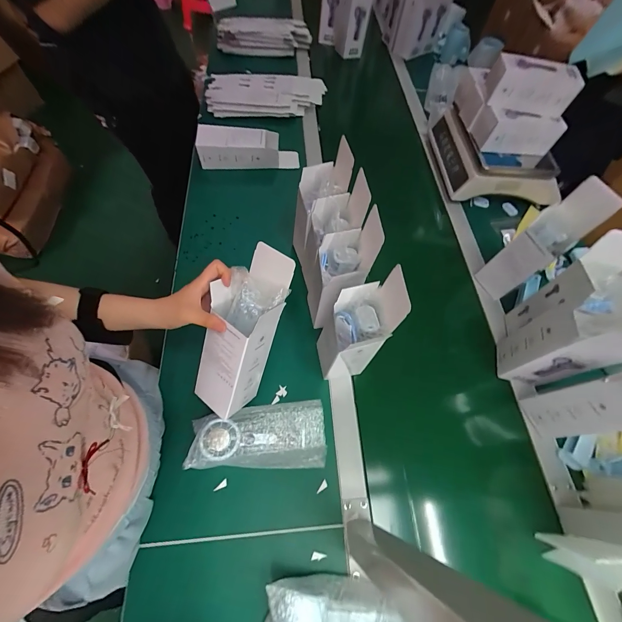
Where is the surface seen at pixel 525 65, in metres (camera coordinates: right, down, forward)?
(0.426, -0.488, 0.613)

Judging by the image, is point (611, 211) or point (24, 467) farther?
point (611, 211)

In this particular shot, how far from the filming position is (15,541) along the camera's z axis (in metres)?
0.17

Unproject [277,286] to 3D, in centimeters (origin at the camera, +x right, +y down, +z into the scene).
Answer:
(-4.4, -3.3, 40.7)

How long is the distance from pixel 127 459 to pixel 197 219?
20.76 inches

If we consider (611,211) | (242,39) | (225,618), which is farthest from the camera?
(242,39)

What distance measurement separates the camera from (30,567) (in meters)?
0.17

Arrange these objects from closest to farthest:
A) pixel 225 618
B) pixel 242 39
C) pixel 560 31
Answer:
pixel 225 618
pixel 560 31
pixel 242 39

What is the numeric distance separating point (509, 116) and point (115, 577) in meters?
1.05

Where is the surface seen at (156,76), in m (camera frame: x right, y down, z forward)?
(-0.358, -0.544, 0.715)

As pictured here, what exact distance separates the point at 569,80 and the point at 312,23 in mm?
1022

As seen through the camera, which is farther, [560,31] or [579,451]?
[560,31]

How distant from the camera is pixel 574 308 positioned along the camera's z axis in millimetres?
474

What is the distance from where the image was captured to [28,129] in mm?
1345

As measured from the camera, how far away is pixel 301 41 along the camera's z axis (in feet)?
3.43

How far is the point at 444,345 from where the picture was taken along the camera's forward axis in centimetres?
91.9

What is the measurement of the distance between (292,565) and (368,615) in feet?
0.37

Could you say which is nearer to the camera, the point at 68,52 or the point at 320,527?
the point at 320,527

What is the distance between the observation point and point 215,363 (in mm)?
432

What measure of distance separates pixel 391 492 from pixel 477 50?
4.785ft

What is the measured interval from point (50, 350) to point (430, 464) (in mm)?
976

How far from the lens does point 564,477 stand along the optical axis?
1.676ft

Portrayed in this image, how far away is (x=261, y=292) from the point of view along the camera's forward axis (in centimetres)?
41.2
